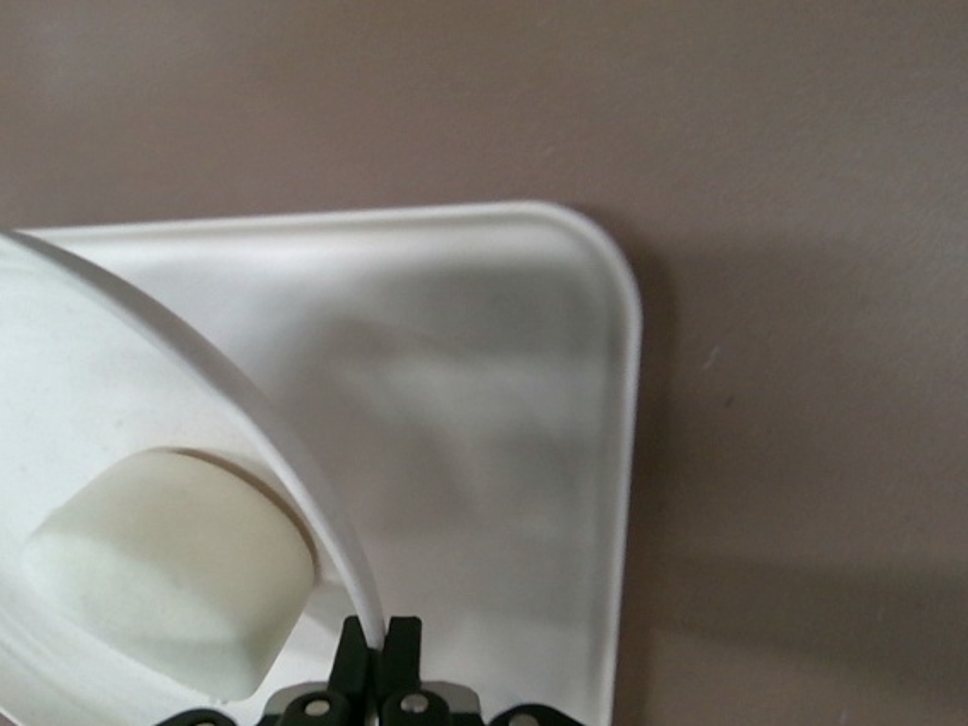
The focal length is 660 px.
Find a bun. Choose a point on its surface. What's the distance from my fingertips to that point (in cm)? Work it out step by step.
Where the fingertips would meet: pixel (382, 653), depth ≈ 16.4 cm
Bun: pixel (166, 549), depth ≈ 15.5 cm
Forward = object depth − fingertip depth = 15.5 − 16.4 = -0.9 cm
Right of the fingertips ≈ -5.0 cm
Down from the fingertips ≈ -2.8 cm
Straight-line distance = √(forward² + right² + down²) = √((-0.9)² + (-5.0)² + (-2.8)²) = 5.8 cm
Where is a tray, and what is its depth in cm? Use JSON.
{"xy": [507, 427], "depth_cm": 20.7}
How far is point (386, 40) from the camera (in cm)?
20.9
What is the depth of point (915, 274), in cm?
15.5
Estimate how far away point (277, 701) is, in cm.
12.6
